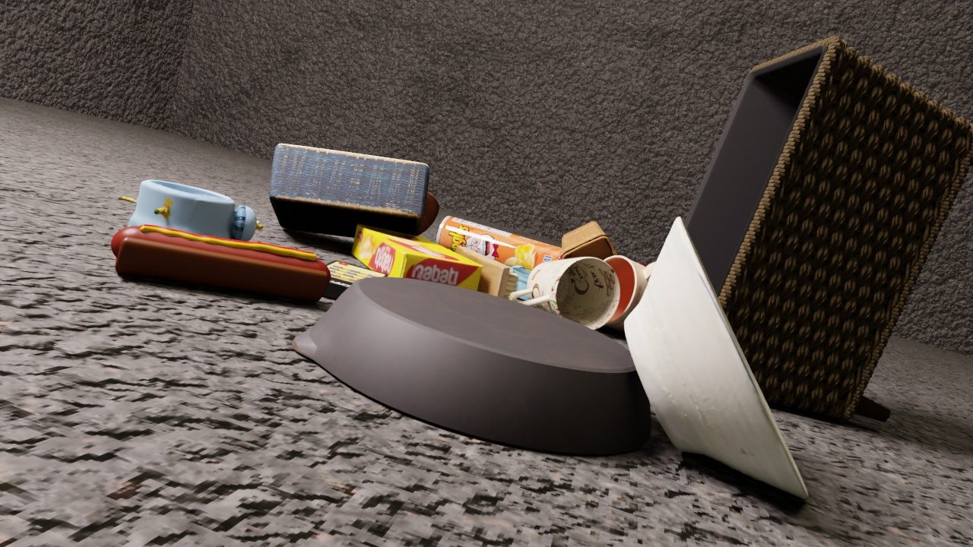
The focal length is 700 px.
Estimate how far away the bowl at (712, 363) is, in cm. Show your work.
Edge pixels: (677, 218), (806, 497)
Actual span across the line of sight ~ 18.8 cm
Span in the image = sqrt((806 - 677)**2 + (497 - 218)**2) = 307 px
Distance from the camera = focal length * actual span / span in the image = 700 * 18.8 / 307 = 42.9 cm
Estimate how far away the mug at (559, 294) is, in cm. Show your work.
Edge pixels: (531, 271), (618, 303)
Actual span across the line of sight ~ 10.6 cm
Span in the image = sqrt((618 - 531)**2 + (303 - 271)**2) = 93 px
Distance from the camera = focal length * actual span / span in the image = 700 * 10.6 / 93 = 79.8 cm
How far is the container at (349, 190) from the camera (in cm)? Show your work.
Edge pixels: (269, 182), (426, 203)
Actual span across the line of sight ~ 20.2 cm
Span in the image = sqrt((426 - 269)**2 + (203 - 182)**2) = 158 px
Distance from the camera = focal length * actual span / span in the image = 700 * 20.2 / 158 = 89.5 cm
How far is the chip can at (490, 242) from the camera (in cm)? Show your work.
Edge pixels: (439, 225), (558, 259)
Actual span across the line of sight ~ 20.5 cm
Span in the image = sqrt((558 - 439)**2 + (259 - 225)**2) = 124 px
Distance from the camera = focal length * actual span / span in the image = 700 * 20.5 / 124 = 115.7 cm
